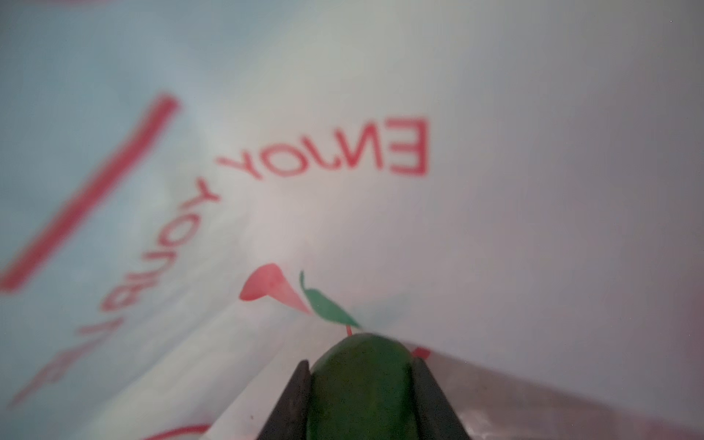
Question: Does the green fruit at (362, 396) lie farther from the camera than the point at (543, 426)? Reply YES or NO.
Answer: NO

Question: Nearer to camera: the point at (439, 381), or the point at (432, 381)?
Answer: the point at (432, 381)

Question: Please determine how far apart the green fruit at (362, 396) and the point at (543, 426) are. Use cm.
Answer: 8.0 cm

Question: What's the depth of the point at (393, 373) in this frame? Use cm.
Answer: 8.3 cm

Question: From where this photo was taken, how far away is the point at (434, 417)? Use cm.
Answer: 6.6 cm

